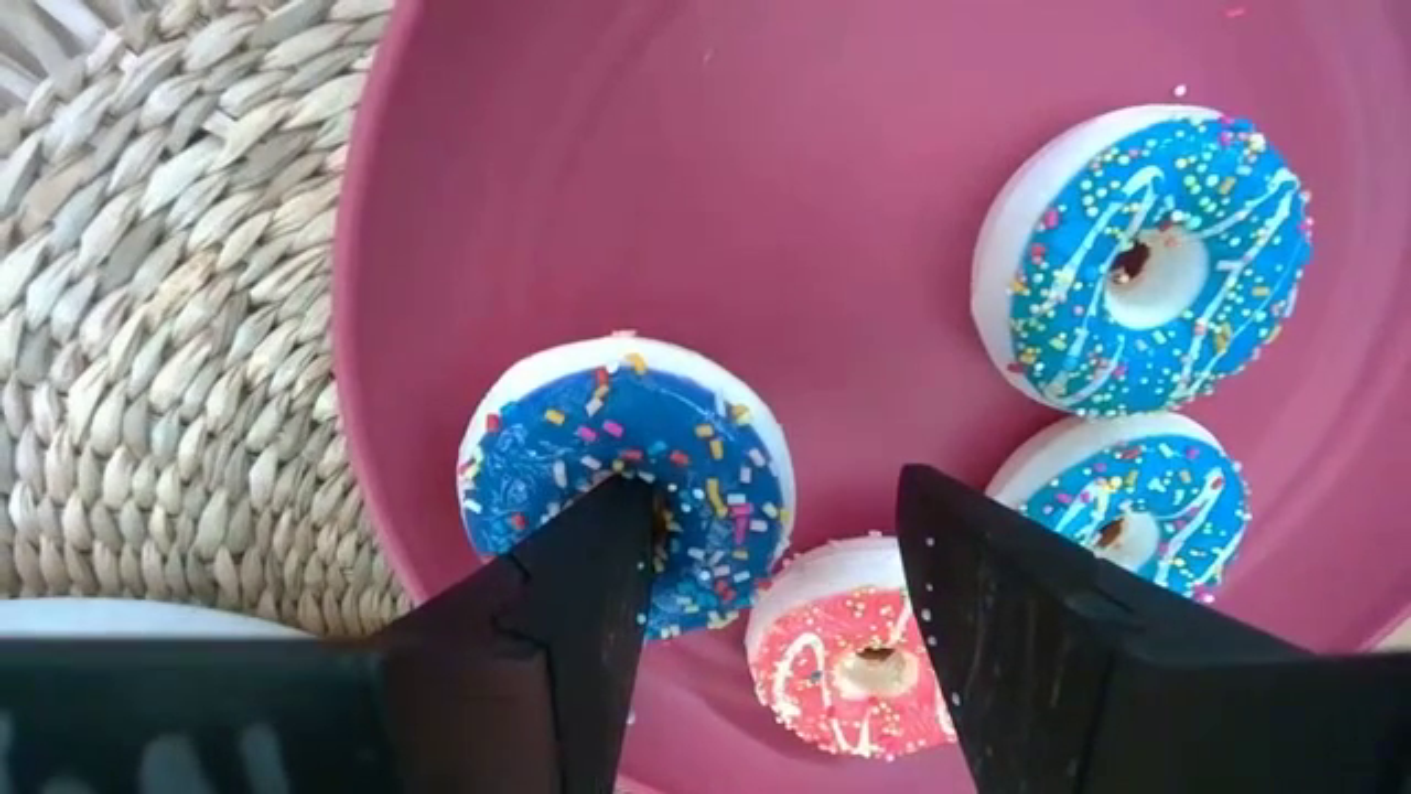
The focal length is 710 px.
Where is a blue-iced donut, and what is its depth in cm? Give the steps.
Position in the image: (1125, 334)
Edges: (1051, 143), (1225, 376)
Span in the image = sqrt((1225 - 1051)**2 + (376 - 143)**2) = 291 px
Actual span ~ 4.6 cm
Distance = focal length * actual span / span in the image = 710 * 4.6 / 291 = 11.2 cm
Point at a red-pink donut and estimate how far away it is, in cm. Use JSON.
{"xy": [834, 647], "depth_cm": 12.6}
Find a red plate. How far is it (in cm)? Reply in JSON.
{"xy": [697, 173], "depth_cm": 10.6}
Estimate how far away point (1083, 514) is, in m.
0.120
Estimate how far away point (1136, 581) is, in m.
0.070
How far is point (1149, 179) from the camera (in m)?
0.098
